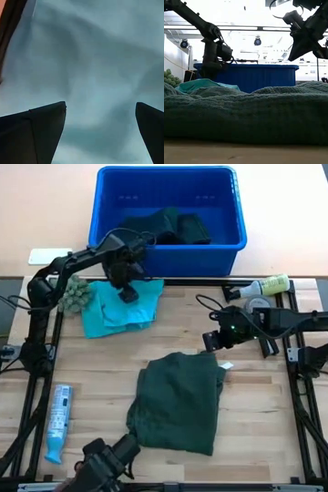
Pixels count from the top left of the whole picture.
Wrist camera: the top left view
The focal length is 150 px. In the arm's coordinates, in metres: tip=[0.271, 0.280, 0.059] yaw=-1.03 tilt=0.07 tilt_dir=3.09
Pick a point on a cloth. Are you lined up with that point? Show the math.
Cloth: pixel (97, 82)
Going straight down, the gripper lands at: (100, 77)
Offset right in the image ≈ -0.003 m
Offset up in the image ≈ -0.007 m
Image right, in the arm's axes = (cos(yaw), sin(yaw)) = (cos(-1.03), sin(-1.03)) = (0.515, -0.857)
Image up, in the arm's axes = (-sin(yaw), cos(yaw)) = (0.857, 0.515)
Move = offset right × image right + offset up × image up = -0.003 × (0.515, -0.857) + (-0.007) × (0.857, 0.515) = (-0.008, -0.001) m
New position = tip + move = (0.271, 0.280) + (-0.008, -0.001) = (0.263, 0.279) m
Length of the move = √((-0.008)² + (-0.001)²) = 0.008 m
Lined up (within 0.02 m)? 0.008 < 0.02, so yes
